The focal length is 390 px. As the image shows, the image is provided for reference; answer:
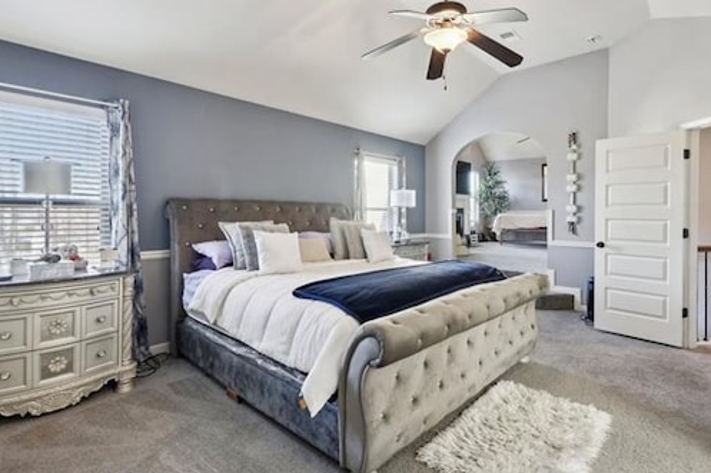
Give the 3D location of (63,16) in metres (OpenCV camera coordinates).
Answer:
(-2.05, -1.57, 2.95)

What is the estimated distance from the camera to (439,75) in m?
2.94

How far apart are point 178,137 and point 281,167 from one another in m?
1.17

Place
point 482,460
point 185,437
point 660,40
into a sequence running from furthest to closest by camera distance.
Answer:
point 660,40 > point 185,437 > point 482,460

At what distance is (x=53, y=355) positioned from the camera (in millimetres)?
2804

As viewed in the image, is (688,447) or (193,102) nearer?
(688,447)

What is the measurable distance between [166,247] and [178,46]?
1798 mm

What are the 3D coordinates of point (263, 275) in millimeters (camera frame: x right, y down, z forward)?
(-713, 302, 3207)

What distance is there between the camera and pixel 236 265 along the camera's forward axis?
351 cm

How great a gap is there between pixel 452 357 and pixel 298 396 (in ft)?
3.01

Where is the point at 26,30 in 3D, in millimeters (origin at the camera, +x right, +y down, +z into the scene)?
(-2336, -1484, 3002)

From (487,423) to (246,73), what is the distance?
374 cm

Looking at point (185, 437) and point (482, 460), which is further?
point (185, 437)

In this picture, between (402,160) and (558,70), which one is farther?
(402,160)

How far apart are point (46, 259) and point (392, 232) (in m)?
4.31

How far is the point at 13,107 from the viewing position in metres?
3.13

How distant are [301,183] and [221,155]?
106 centimetres

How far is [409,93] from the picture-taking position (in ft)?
17.0

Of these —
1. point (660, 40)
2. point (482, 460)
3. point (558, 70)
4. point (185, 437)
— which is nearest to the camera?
point (482, 460)

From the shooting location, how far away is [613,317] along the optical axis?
4.07 m

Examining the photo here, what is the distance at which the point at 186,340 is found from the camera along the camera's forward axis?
356cm

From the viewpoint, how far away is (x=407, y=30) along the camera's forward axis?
4073 millimetres

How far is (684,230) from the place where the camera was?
3.55 meters
